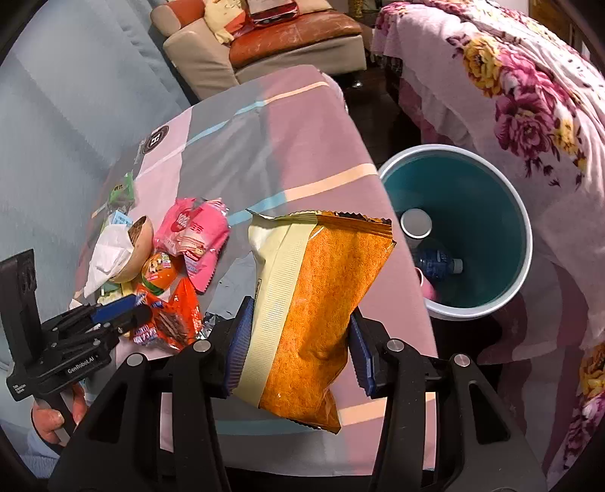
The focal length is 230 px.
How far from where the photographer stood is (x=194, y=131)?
36.3 cm

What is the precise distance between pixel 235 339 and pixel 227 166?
0.26m

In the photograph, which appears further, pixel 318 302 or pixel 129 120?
pixel 129 120

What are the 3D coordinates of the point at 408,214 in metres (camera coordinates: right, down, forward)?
(0.203, -0.056, 0.394)

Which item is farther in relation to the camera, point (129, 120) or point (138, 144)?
point (129, 120)

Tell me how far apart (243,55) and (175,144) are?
823 millimetres

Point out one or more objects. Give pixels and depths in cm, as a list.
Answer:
- orange chip bag (321,303): 10.6 cm
- teal bin (465,189): 29.3 cm
- bottle (435,262): 39.1 cm

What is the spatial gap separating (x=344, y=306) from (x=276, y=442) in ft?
0.49

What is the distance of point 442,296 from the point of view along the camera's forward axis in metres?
0.39

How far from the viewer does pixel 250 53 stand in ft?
2.60

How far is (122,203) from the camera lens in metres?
0.32

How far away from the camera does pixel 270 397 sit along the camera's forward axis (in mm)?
93

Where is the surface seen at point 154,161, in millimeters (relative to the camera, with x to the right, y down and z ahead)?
(-283, -164, 372)

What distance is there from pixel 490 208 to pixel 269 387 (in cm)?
37.1

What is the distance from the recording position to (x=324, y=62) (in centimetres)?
86.4

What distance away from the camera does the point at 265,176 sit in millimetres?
256

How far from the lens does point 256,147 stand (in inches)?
11.14

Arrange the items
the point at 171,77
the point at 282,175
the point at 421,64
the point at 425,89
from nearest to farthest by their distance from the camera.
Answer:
the point at 282,175 < the point at 421,64 < the point at 425,89 < the point at 171,77
